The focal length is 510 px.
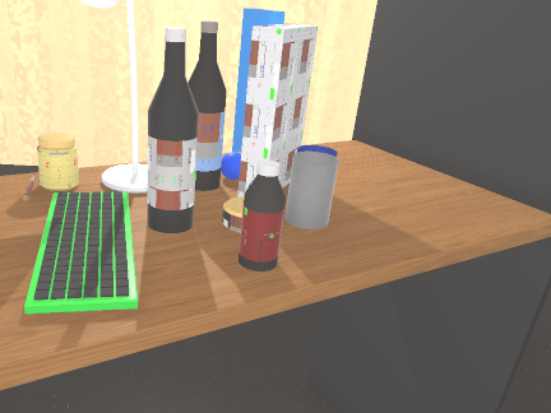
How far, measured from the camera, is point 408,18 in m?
1.281

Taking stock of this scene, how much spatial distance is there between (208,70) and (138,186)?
0.244 meters

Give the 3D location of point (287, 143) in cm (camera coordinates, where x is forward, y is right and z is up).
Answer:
(100.6, 2.1, 12.1)

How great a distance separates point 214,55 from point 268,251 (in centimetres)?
40.4

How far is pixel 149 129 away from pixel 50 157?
0.809ft

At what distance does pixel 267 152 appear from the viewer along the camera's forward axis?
0.927 metres

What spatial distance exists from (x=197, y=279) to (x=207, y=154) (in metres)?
0.344

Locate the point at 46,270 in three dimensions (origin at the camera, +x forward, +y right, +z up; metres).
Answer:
(0.622, -0.291, -0.081)

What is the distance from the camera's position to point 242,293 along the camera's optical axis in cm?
66.2

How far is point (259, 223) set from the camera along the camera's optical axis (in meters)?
0.695

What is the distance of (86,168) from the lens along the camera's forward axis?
3.394 feet

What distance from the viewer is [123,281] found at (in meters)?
0.623

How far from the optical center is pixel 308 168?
0.839m

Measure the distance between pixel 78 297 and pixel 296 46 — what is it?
0.581m

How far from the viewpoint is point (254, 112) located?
0.912 meters

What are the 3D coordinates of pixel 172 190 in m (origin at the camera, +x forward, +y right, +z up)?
(0.774, -0.157, 0.025)

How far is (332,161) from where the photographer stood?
889mm
